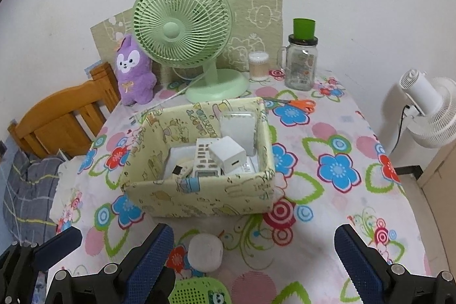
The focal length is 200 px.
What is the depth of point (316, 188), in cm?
31.3
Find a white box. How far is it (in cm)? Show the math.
Pixel: (228, 155)
Opposite edges: (216, 140), (239, 166)
Span in the image = sqrt((239 - 216)^2 + (166 - 140)^2) = 35 px
Physical span ≈ 5.3 cm
Distance from the camera = focal length * physical span / span in the image = 200 * 5.3 / 35 = 30.3 cm
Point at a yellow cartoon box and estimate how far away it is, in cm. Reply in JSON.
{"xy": [175, 127], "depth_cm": 33.2}
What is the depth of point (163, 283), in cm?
9.4
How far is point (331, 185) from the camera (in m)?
0.314
